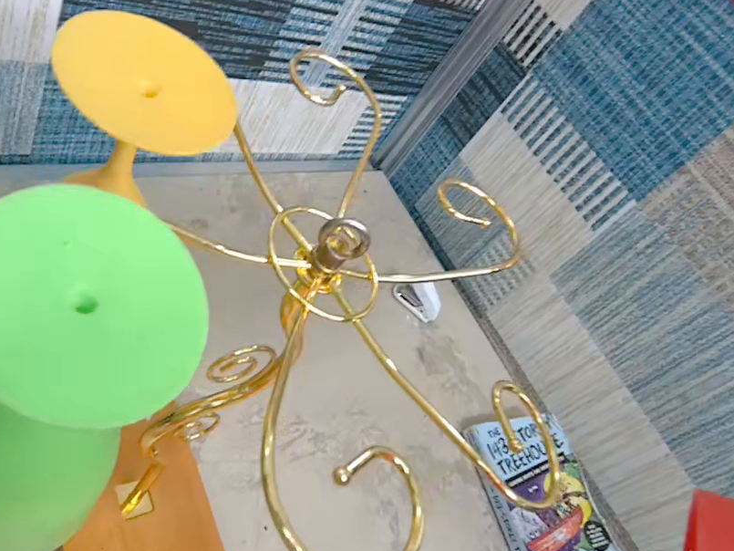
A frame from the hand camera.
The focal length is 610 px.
### From the surface at (x=646, y=121), how far is the surface at (x=38, y=504)? Use centimeters.
The vector from the surface at (x=646, y=121) to the surface at (x=38, y=504) has a length of 75.3 cm.

### how far apart the surface at (x=584, y=31) and the surface at (x=591, y=246)
Use centimeters.
distance from the surface at (x=584, y=31) to the surface at (x=591, y=246) is roughly 25.1 cm

### distance camera the surface at (x=591, y=246)
Use centimeters.
In camera coordinates, the surface at (x=591, y=246) has a depth of 83.7 cm.

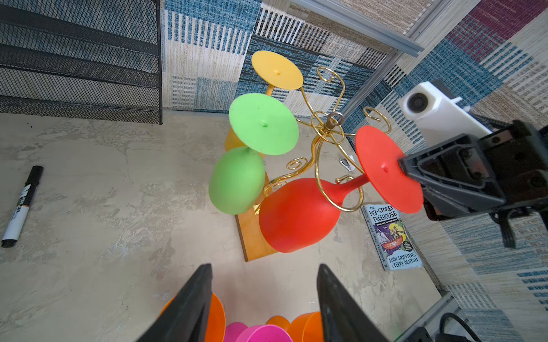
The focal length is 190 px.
### From the surface at (x=204, y=130), how far is the surface at (x=448, y=235)? Use centimeters.
The vector from the surface at (x=204, y=130) to the surface at (x=448, y=235) has a length of 86.0 cm.

### how far apart the surface at (x=292, y=243) and the surface at (x=121, y=267)
Use centimeters.
distance from the surface at (x=292, y=243) to the surface at (x=121, y=267) is roughly 33.3 cm

### distance camera the surface at (x=448, y=235)
Use centimeters.
In camera coordinates, the surface at (x=448, y=235) has a depth of 63.1 cm.

